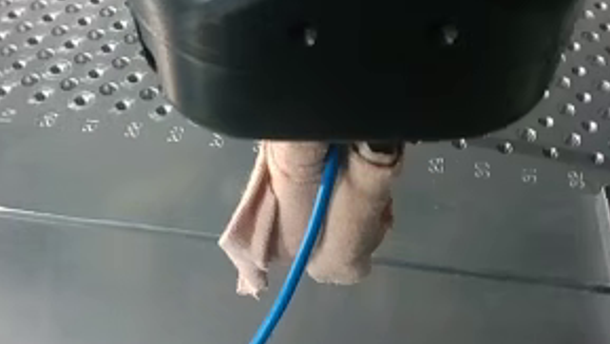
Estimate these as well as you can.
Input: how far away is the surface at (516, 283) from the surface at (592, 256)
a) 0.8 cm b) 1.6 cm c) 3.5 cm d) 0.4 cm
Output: c) 3.5 cm
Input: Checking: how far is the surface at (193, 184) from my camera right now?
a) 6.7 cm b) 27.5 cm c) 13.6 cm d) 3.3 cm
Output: b) 27.5 cm
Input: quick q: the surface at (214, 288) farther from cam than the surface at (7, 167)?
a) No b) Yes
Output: a) No
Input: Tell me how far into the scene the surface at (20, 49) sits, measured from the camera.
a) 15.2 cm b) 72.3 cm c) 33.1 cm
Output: c) 33.1 cm
